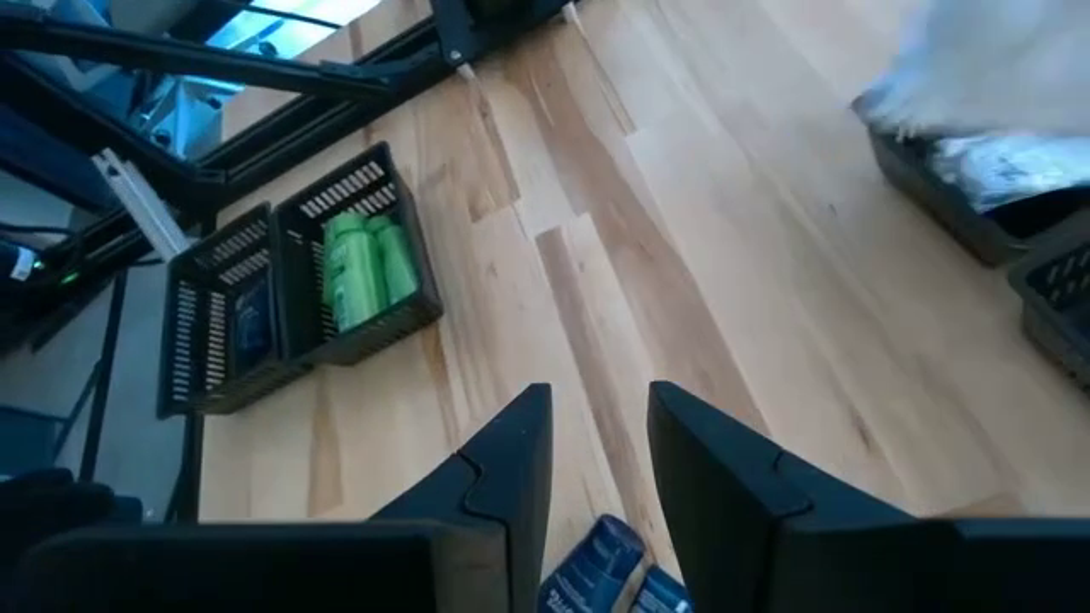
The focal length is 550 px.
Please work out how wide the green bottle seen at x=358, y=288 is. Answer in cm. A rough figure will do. 4 centimetres
